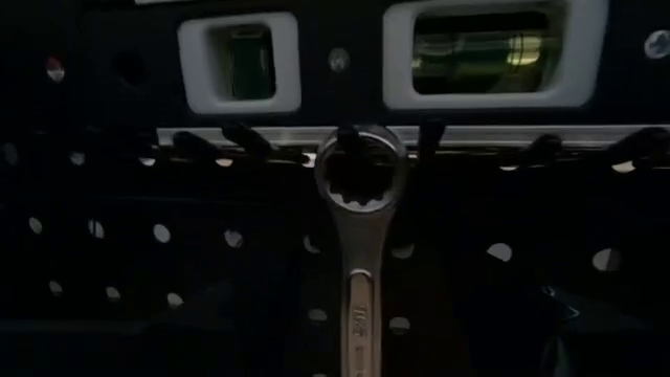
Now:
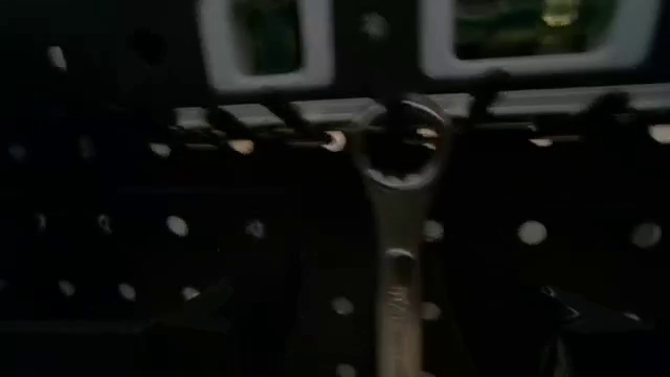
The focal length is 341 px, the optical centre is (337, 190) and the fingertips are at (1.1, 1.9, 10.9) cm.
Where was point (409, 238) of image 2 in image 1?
[370, 258]
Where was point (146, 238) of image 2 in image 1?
[133, 243]
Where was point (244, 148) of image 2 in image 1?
[224, 162]
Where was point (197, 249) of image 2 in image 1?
[182, 254]
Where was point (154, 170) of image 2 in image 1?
[140, 180]
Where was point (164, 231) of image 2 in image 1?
[151, 237]
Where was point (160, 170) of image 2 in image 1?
[146, 180]
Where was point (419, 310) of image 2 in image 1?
[381, 325]
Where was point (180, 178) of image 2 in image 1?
[165, 188]
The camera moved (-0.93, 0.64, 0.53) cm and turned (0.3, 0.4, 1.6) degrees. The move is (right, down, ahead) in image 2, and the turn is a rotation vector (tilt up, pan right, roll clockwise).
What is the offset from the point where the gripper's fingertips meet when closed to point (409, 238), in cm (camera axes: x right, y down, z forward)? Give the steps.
Match in image 1: (370, 258)
Lens distortion: small
With the camera's turn undone = (370, 258) rotated by (-0.3, -0.4, -1.6) degrees = (370, 259)
Parallax in x = 370 − 409 = -39 px
Pixels from centre = 370 − 337 = 33 px
Depth = (focal length × move right − pixels from centre × move ahead) ÷ parallax = (341 × (-0.93) − 33 × 0.53) ÷ (-39) = (-317.13 − 17.49) ÷ (-39) = -334.62 ÷ (-39) = 8.6 cm
Right of the camera = (x − centre x) × depth ÷ focal length = (409 − 337) × 8.6 ÷ 341 = 1.8 cm
Down from the camera = (y − centre y) × depth ÷ focal length = (238 − 190) × 8.6 ÷ 341 = 1.2 cm
Offset = (right, down, depth) − fingertips = (1.8, 1.2, 8.6) − (1.1, 1.9, 10.9) = (0.7, -0.7, -2.3) cm
Would closing now pinch that exact spot? maybe
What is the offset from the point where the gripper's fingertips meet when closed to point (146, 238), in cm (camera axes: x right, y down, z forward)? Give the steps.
Match in image 1: (133, 243)
Lens distortion: small
With the camera's turn undone = (133, 243) rotated by (-0.3, -0.4, -1.6) degrees = (131, 251)
Parallax in x = 131 − 146 = -15 px
Pixels from centre = 131 − 337 = -206 px
Depth = (focal length × move right − pixels from centre × move ahead) ÷ parallax = (341 × (-0.93) − (-206) × 0.53) ÷ (-15) = (-317.13 − (-109.18)) ÷ (-15) = -207.95 ÷ (-15) = 13.9 cm
Right of the camera = (x − centre x) × depth ÷ focal length = (146 − 337) × 13.9 ÷ 341 = -7.8 cm
Down from the camera = (y − centre y) × depth ÷ focal length = (238 − 190) × 13.9 ÷ 341 = 2.0 cm
Offset = (right, down, depth) − fingertips = (-7.8, 2.0, 13.9) − (1.1, 1.9, 10.9) = (-8.9, 0.1, 3.0) cm
Would closing now pinch that exact spot? no
